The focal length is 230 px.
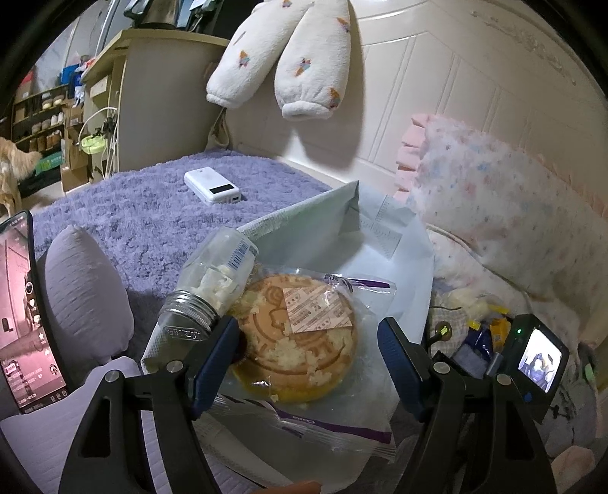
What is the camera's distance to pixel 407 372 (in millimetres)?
75

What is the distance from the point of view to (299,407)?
0.108 m

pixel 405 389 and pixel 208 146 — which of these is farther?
pixel 208 146

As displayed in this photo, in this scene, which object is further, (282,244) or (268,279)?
(282,244)

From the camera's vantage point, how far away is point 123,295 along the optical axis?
0.163 metres

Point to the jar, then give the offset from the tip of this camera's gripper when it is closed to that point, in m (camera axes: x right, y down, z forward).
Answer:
(213, 281), offset (-0.053, -0.022, -0.009)

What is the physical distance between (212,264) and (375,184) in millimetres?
489

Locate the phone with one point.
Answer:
[27, 315]

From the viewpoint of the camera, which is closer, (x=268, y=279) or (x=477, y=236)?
(x=268, y=279)

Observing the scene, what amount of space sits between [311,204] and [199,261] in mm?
154

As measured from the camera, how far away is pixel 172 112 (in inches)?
18.86

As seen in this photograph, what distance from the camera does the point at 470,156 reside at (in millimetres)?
305

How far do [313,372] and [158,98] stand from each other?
70.3cm

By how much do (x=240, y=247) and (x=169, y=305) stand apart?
63mm

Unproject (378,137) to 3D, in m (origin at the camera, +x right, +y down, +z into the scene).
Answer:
(0.160, -0.281, 0.472)

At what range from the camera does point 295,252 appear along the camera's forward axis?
27.4cm

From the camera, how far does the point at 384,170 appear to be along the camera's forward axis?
1.641 feet

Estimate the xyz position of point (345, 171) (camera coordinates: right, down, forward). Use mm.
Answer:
(91, -219, 552)

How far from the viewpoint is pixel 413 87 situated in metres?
0.373
